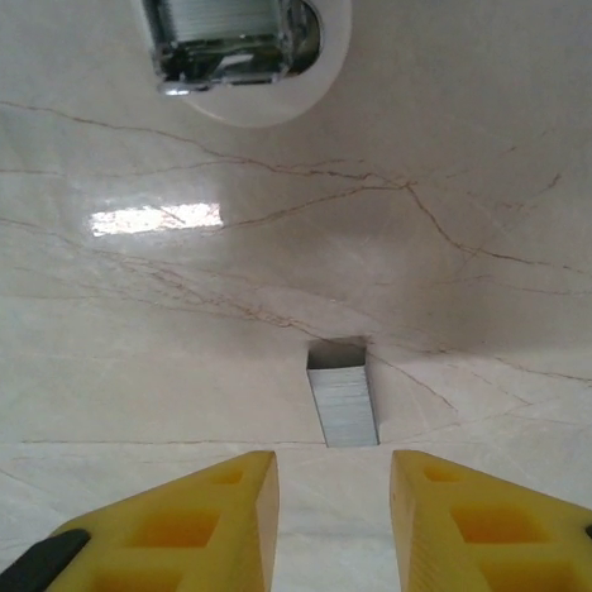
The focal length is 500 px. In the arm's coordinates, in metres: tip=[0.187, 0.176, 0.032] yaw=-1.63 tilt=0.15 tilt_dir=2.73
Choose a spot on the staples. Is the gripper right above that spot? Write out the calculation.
Staples: at (343, 395)
Where the gripper would land: (336, 392)
Offset right in the picture ≈ 0.002 m
Offset up in the picture ≈ -0.001 m
Picture right, in the arm's axes = (cos(yaw), sin(yaw)) = (cos(-1.63), sin(-1.63)) = (-0.059, -0.998)
Picture up, in the arm's axes = (-sin(yaw), cos(yaw)) = (0.998, -0.059)
Move = offset right × picture right + offset up × picture up = 0.002 × (-0.059, -0.998) + (-0.001) × (0.998, -0.059) = (-0.001, -0.002) m
Target = tip + move = (0.187, 0.176) + (-0.001, -0.002) = (0.186, 0.174) m
Length of the move = √((-0.001)² + (-0.002)²) = 0.002 m
Lined up (within 0.02 m)? 0.002 < 0.02, so yes
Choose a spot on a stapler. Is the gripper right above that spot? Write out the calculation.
Stapler: at (230, 37)
Where the gripper would land: (336, 392)
Offset right in the picture ≈ -0.010 m
Offset up in the picture ≈ 0.075 m
Picture right, in the arm's axes = (cos(yaw), sin(yaw)) = (cos(-1.63), sin(-1.63)) = (-0.059, -0.998)
Picture up, in the arm's axes = (-sin(yaw), cos(yaw)) = (0.998, -0.059)
Move = offset right × picture right + offset up × picture up = -0.010 × (-0.059, -0.998) + 0.075 × (0.998, -0.059) = (0.075, 0.006) m
Target = tip + move = (0.187, 0.176) + (0.075, 0.006) = (0.262, 0.182) m
Length of the move = √(0.075² + 0.006²) = 0.075 m
Lined up (within 0.02 m)? 0.075 ≥ 0.02, so no
